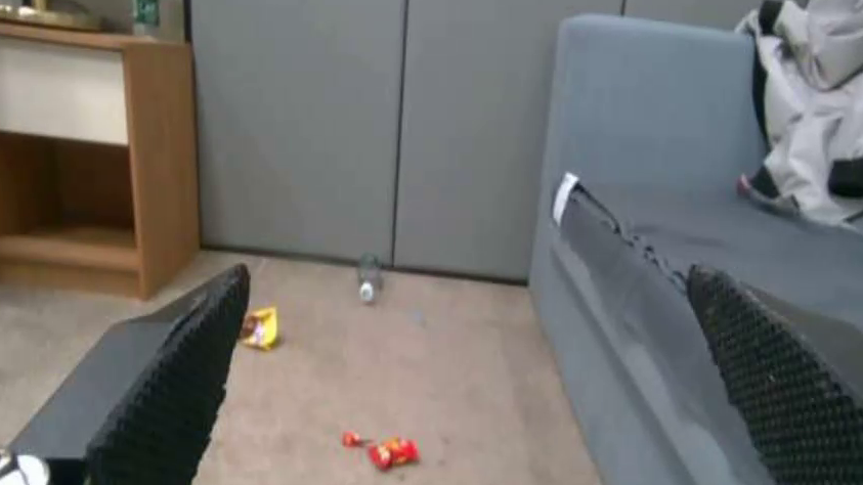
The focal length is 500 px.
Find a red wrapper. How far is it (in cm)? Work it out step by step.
Location: (393, 452)
Opposite edges: (370, 459), (416, 447)
Size in pixels = sqrt((416 - 370)^2 + (459 - 447)^2) = 48 px
Physical size ≈ 7.6 cm
Depth = focal length * physical size / size in pixels = 500 * 7.6 / 48 = 79.2 cm
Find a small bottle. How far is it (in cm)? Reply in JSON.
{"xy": [144, 10], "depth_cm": 121.2}
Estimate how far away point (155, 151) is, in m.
1.187
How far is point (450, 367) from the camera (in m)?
1.089
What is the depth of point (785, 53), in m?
1.167
